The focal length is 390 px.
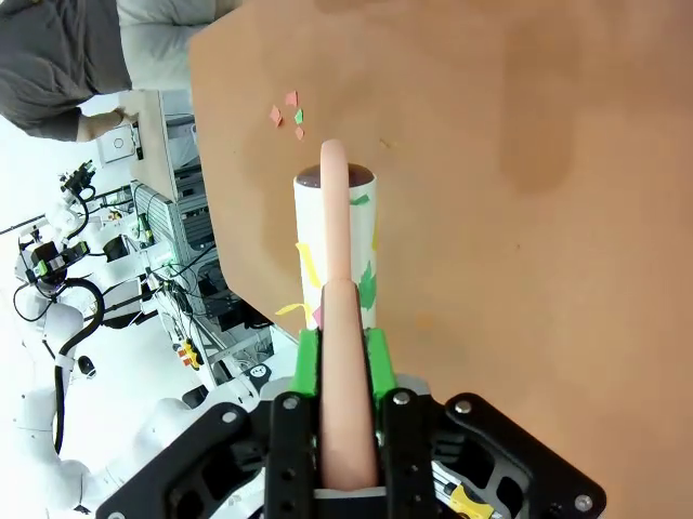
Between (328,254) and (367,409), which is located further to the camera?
(328,254)

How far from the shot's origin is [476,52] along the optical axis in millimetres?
285

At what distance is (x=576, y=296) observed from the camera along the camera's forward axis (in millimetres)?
283

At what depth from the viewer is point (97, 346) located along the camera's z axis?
3.375m

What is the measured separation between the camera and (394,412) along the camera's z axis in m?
0.104

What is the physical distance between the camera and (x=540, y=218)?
0.292 metres

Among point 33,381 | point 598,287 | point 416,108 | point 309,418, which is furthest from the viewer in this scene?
point 33,381

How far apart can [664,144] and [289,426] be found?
274 mm

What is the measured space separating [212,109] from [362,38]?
49.3 cm

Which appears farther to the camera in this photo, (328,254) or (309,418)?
(328,254)

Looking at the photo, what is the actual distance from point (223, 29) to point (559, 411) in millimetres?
797

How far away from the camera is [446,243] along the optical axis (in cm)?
38.3

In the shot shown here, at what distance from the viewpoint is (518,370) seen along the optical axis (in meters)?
0.351

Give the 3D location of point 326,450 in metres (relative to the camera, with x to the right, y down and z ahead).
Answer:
(-0.006, 0.051, 0.102)

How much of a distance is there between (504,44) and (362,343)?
26.6cm

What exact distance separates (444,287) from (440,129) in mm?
161

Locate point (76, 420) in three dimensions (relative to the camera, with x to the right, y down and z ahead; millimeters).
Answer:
(-2453, 1391, 2785)

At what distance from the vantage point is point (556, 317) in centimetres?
30.5

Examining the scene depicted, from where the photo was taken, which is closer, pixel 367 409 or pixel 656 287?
pixel 367 409

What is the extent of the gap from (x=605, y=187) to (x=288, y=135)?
1.455 feet

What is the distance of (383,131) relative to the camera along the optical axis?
1.327ft

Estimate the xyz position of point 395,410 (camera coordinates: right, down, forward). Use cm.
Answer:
(1.3, 4.0, 10.4)

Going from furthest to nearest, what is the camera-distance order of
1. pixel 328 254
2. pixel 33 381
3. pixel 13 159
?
pixel 13 159
pixel 33 381
pixel 328 254
